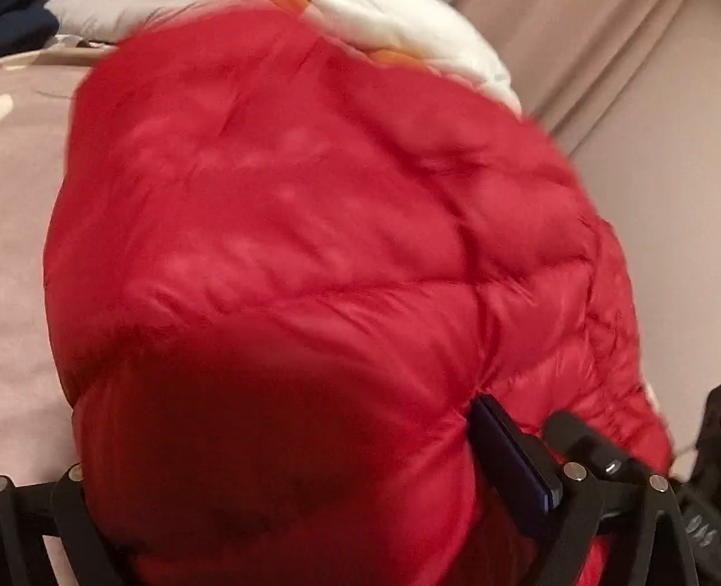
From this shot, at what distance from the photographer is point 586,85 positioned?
3.417 ft

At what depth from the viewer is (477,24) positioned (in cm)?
91.9

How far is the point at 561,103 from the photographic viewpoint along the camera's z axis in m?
1.127

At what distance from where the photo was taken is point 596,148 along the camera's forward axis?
966 mm

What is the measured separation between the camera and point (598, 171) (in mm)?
954

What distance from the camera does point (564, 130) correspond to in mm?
1117
